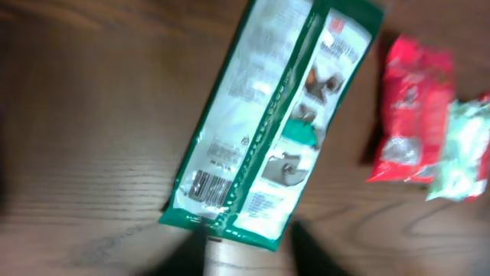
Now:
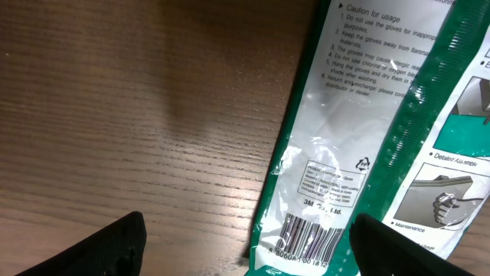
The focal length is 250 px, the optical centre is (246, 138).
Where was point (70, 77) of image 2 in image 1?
[96, 123]
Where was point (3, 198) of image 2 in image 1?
[44, 209]
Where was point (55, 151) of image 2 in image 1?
[84, 170]
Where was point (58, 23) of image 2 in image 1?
[91, 95]
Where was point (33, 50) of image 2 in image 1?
[74, 111]
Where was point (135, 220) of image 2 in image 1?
on the gripper
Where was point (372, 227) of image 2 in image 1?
on the gripper
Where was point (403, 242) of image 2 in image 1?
on the gripper
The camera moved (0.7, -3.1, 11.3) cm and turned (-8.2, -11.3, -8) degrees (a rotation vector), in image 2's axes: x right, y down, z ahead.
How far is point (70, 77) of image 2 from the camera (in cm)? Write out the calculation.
In image 1: (96, 123)
Lens distortion: small
With the camera's turn undone = (96, 123) rotated by (8.2, 11.3, 8) degrees = (160, 73)
Parallax in x = 160 - 70 = 90 px
Pixels from centre = 160 - 246 = -86 px
Depth = (focal length * move right - pixels from centre * move ahead) / parallax = (250 * 0.7 - (-86) * 11.3) / 90 = (175 - (-971.8)) / 90 = 1146.8 / 90 = 12.7 cm
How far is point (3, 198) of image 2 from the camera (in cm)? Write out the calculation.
In image 1: (44, 209)
Lens distortion: small
With the camera's turn undone = (44, 209) rotated by (8.2, 11.3, 8) degrees = (114, 144)
Parallax in x = 114 - 3 = 111 px
Pixels from centre = 114 - 246 = -132 px
Depth = (focal length * move right - pixels from centre * move ahead) / parallax = (250 * 0.7 - (-132) * 11.3) / 111 = (175 - (-1491.6)) / 111 = 1666.6 / 111 = 15.0 cm
